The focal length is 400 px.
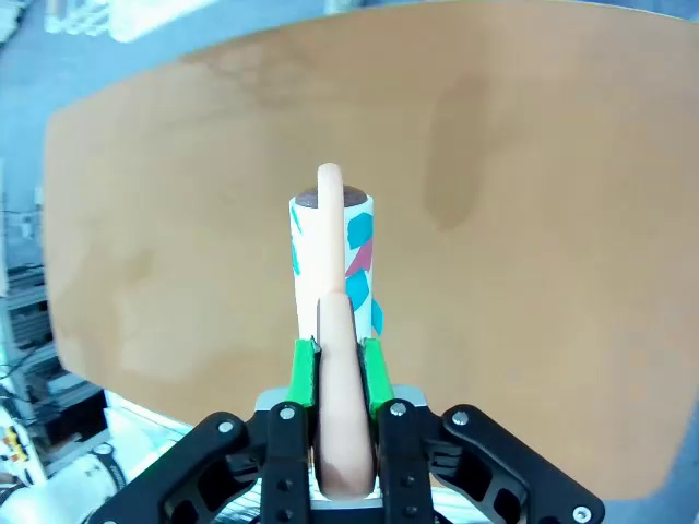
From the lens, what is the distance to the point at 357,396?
12.5cm

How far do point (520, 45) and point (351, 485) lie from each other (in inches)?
16.60

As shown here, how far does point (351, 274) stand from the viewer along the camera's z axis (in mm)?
200

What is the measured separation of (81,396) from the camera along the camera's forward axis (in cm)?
168.8

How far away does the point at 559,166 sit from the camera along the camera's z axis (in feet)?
1.157

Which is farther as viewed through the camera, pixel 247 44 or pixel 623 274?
pixel 247 44

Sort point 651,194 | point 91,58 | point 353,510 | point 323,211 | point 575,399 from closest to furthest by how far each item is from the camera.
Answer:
point 353,510
point 323,211
point 651,194
point 575,399
point 91,58

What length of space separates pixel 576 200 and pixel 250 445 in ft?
1.244

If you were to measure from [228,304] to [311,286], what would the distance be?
36.1 centimetres

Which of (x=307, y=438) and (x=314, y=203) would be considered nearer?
(x=307, y=438)

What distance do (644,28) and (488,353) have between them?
0.413 m

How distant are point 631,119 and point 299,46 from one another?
390mm

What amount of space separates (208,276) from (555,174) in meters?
0.458

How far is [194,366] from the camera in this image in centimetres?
57.3

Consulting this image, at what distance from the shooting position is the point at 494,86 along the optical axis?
0.361 meters

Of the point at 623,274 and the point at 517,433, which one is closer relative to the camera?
the point at 623,274

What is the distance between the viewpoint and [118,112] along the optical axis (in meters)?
0.567

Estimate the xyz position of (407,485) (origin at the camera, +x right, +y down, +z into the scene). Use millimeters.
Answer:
(14, 51, 84)

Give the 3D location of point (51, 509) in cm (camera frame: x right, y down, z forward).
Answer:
(-56.2, 45.2, 48.6)

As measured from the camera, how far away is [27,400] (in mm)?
1277

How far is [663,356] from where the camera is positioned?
336 millimetres

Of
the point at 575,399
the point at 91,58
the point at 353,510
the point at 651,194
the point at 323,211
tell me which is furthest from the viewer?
the point at 91,58

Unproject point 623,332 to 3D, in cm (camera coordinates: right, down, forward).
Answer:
(29.5, 6.8, 35.3)
